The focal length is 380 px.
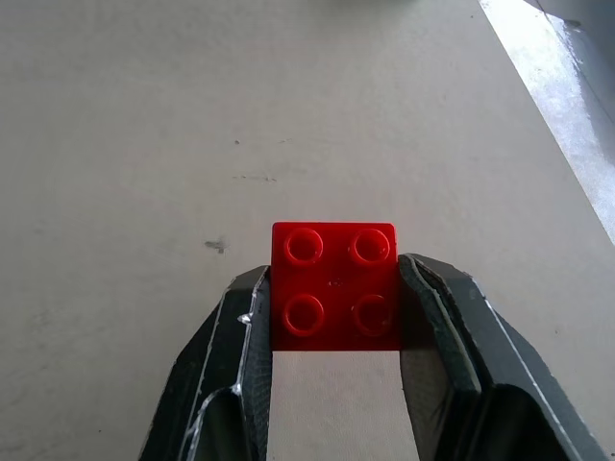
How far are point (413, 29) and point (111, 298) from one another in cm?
19.9

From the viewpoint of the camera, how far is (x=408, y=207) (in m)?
0.158

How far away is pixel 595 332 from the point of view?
5.43 inches

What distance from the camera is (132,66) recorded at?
0.595 feet

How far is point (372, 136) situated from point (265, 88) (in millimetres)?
56

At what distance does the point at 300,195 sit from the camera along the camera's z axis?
0.514ft

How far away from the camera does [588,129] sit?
0.185 m

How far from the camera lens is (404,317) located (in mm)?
82

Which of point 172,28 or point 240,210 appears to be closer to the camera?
point 240,210

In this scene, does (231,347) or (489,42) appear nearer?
(231,347)

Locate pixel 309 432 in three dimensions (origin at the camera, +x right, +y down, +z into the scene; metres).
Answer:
(0.002, 0.060, 0.112)

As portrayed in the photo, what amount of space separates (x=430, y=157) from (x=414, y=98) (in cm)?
3.6

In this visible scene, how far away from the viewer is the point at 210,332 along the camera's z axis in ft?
0.222

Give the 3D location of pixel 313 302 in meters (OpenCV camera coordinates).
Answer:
(0.002, 0.016, 0.084)

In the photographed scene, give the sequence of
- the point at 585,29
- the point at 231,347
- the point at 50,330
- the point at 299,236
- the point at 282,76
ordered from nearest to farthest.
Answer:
the point at 231,347, the point at 299,236, the point at 50,330, the point at 282,76, the point at 585,29

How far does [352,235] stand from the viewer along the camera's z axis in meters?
0.088

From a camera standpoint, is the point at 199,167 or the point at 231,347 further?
the point at 199,167

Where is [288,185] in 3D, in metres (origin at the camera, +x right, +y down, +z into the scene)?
(-0.007, -0.018, 0.158)

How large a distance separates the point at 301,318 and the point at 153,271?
76 millimetres

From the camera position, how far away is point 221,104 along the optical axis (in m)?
0.174

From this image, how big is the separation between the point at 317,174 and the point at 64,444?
12.6 centimetres

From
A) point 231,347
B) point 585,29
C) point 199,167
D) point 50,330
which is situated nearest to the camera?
point 231,347
